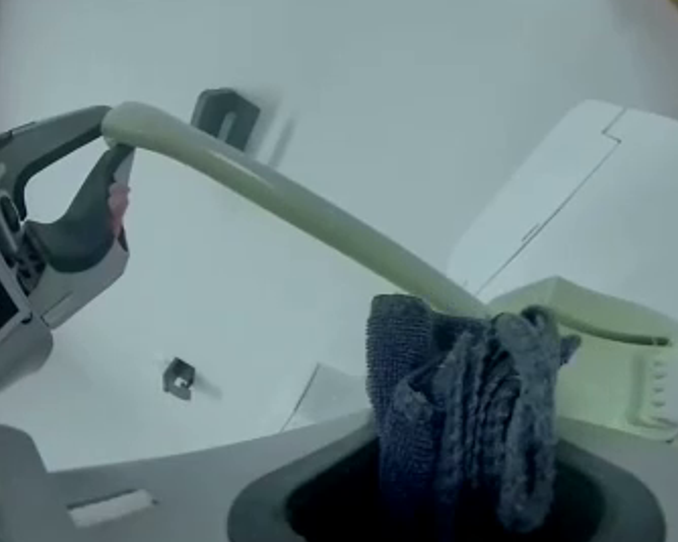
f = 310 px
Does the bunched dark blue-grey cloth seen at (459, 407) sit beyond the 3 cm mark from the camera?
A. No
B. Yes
B
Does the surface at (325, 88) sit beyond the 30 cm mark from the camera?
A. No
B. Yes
B
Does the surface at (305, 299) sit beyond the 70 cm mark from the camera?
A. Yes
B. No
A
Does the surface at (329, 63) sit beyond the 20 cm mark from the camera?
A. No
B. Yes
B
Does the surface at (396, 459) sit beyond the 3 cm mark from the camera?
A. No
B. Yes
B
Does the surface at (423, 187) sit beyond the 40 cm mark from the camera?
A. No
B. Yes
B
